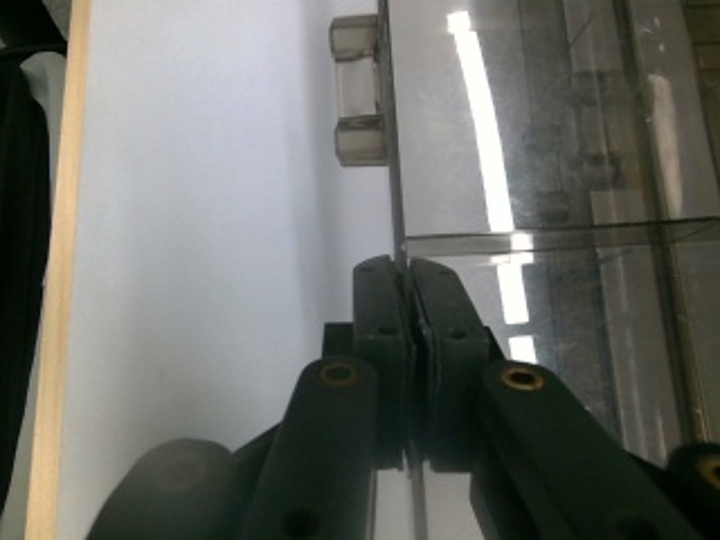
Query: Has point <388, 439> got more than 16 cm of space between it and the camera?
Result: no
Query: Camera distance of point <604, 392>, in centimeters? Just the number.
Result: 16.7
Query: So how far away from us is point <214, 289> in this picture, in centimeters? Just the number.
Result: 18.5
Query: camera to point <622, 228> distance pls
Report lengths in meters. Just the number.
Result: 0.177
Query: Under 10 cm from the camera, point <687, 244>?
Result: no
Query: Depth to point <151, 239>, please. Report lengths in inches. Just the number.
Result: 7.4
